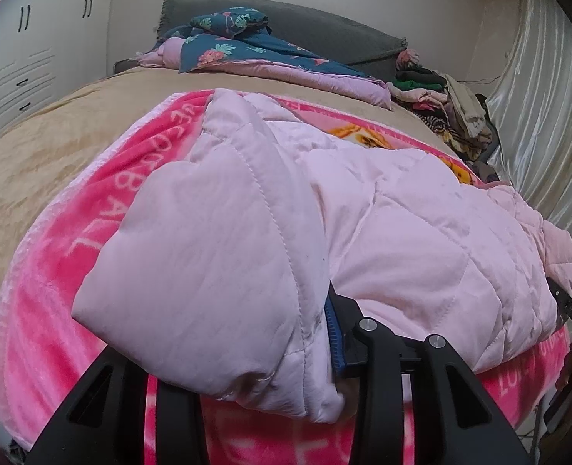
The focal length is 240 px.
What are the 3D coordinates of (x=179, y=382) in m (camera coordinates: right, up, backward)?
(-0.030, -0.044, -0.053)

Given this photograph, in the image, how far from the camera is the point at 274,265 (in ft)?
0.253

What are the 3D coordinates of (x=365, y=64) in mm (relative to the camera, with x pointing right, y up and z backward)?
(681, 1397, -1545)

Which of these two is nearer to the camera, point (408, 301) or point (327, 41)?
point (408, 301)

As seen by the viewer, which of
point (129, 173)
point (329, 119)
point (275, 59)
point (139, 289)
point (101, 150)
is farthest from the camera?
point (275, 59)

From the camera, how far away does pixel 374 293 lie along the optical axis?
118mm

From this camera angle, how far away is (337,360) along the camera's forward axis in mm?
67

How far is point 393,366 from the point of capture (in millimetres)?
58

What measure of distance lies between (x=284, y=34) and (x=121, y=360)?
207.6cm

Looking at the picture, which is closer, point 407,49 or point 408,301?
point 408,301

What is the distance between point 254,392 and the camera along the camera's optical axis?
67 millimetres

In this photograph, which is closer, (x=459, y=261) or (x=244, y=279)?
(x=244, y=279)

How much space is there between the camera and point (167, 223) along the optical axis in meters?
0.065

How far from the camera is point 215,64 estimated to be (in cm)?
91.5

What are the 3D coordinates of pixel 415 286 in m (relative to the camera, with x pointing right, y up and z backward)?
(0.072, -0.031, -0.116)

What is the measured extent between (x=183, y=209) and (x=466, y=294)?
0.156m

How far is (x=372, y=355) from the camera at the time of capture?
0.211 feet

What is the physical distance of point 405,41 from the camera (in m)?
1.410

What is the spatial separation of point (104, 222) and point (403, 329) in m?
0.275

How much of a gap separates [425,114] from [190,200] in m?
1.880

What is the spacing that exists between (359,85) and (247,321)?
1364 mm

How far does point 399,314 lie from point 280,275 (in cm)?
8.0

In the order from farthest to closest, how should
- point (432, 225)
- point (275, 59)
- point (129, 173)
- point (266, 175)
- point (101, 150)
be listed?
1. point (275, 59)
2. point (101, 150)
3. point (129, 173)
4. point (432, 225)
5. point (266, 175)
